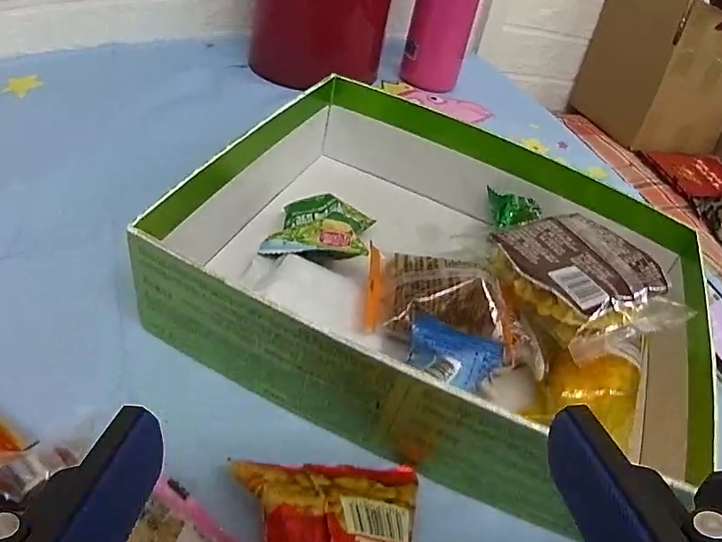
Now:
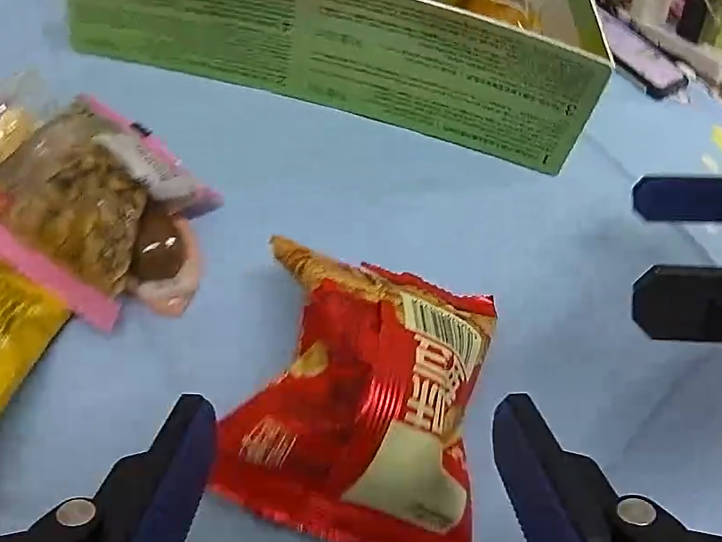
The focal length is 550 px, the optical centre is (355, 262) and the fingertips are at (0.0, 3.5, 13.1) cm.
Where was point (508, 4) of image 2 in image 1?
[624, 353]
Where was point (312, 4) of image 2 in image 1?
[408, 399]
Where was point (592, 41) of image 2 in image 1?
[703, 435]
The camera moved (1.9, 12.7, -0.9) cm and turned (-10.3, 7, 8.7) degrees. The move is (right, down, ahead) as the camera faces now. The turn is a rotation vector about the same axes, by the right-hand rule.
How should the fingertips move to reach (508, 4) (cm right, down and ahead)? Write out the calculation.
In image 1: (624, 353)
Lens distortion: too large to triangulate
Depth ~ 28.0 cm
Right of the camera ~ 8.8 cm
Down from the camera ~ -14.7 cm
Offset = (right, down, depth) - fingertips = (8.8, -14.7, 28.0) - (0.0, 3.5, 13.1) = (8.8, -18.2, 14.9) cm
Is that point where the fingertips would close? no
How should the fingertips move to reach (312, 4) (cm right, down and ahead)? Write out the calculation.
In image 1: (408, 399)
Lens distortion: too large to triangulate
Depth ~ 22.4 cm
Right of the camera ~ -1.9 cm
Down from the camera ~ -11.4 cm
Offset = (right, down, depth) - fingertips = (-1.9, -11.4, 22.4) - (0.0, 3.5, 13.1) = (-1.9, -14.9, 9.3) cm
Is that point where the fingertips would close? no
